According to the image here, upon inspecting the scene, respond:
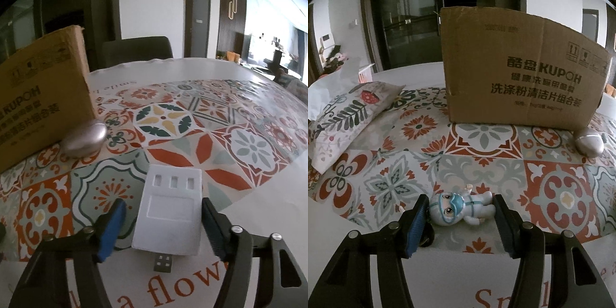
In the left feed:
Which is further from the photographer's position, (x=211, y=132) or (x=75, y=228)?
(x=211, y=132)

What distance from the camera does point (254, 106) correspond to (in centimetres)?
24.4

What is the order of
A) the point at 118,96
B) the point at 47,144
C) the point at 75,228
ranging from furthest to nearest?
1. the point at 118,96
2. the point at 47,144
3. the point at 75,228

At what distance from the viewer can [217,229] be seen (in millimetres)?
71

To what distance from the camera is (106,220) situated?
0.267ft

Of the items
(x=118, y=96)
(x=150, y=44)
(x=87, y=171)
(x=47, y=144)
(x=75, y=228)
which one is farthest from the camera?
(x=150, y=44)

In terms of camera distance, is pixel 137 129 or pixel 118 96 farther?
pixel 118 96

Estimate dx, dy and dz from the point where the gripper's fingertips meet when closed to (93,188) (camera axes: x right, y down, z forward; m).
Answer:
(-0.070, -0.011, 0.010)

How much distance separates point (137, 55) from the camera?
2.022 feet

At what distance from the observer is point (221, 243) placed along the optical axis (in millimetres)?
62

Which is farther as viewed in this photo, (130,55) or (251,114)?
(130,55)

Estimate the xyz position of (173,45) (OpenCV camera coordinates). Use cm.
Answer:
(18.1, -111.5, 117.6)

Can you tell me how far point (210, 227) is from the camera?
82 millimetres

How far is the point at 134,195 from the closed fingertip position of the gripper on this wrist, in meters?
0.03

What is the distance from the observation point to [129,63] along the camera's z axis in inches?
18.92

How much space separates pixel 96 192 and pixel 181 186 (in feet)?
0.27

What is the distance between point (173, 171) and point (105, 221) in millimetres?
70

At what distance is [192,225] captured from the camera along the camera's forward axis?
92 millimetres

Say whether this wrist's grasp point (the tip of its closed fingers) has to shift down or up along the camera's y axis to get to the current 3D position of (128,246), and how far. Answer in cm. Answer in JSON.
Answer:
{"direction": "down", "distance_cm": 2.9}

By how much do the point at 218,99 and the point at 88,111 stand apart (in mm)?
233

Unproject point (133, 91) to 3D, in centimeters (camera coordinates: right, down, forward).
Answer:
(-4.3, -13.0, 28.4)

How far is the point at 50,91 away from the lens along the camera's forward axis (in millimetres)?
135

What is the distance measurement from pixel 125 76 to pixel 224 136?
32.1 centimetres

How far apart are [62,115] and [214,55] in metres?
2.88

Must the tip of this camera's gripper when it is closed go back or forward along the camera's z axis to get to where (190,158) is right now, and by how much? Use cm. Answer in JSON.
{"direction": "forward", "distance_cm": 3.0}

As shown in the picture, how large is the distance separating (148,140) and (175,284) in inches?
6.11

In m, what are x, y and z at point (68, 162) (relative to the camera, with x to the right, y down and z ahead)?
(-0.107, 0.009, 0.162)
